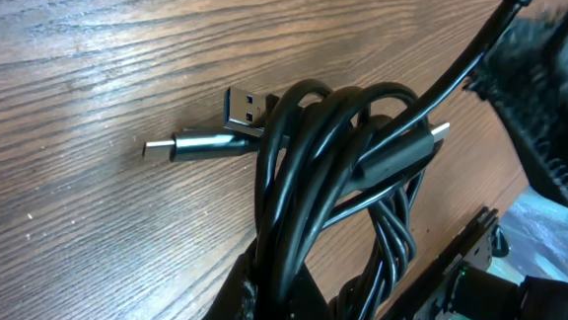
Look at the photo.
Question: I'm wondering how far the coil at column 340, row 178 is from point column 117, row 165. Give it in centimetres.
Answer: Roughly 14.7 cm

Question: Can you tell if the coil at column 340, row 178 is more than 5 cm away from the camera? Answer yes or no.
Answer: Yes

Question: Which is the closer of the two, point column 262, row 32 or point column 106, row 291?
Answer: Point column 106, row 291

